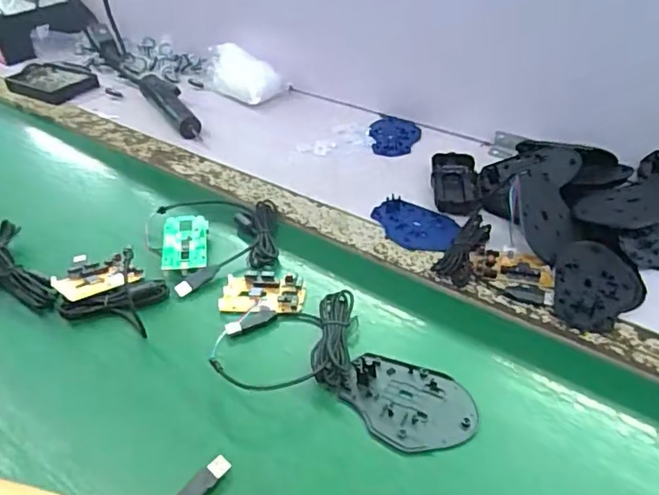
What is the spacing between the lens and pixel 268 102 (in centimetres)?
91.5

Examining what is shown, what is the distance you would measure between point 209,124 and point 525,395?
640 millimetres

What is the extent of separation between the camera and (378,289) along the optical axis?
1.763ft

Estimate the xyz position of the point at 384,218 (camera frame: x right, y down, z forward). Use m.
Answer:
(0.062, -0.033, 0.625)

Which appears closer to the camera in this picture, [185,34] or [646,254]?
[646,254]

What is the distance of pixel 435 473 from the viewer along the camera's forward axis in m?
0.388

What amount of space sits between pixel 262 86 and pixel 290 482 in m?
0.641

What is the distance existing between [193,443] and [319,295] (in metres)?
0.180

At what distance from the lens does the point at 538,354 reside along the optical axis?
0.464 meters

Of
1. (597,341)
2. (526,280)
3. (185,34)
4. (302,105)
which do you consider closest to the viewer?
(597,341)

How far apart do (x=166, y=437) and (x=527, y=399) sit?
0.919 feet

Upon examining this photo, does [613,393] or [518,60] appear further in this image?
[518,60]

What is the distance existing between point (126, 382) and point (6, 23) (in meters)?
1.040

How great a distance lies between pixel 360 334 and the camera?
491 mm

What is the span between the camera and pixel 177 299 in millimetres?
547

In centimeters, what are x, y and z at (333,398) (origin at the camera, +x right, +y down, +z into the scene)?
(0.3, 12.0, 44.3)

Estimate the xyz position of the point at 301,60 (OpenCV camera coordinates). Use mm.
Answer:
(-50, -336, 997)

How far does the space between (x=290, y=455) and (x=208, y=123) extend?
60.7cm

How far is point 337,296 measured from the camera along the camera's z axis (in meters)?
0.516

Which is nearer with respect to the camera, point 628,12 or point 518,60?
point 628,12

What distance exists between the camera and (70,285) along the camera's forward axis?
545mm

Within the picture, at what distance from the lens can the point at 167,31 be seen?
3.487 feet

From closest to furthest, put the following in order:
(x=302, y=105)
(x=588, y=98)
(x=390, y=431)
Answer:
(x=390, y=431)
(x=588, y=98)
(x=302, y=105)
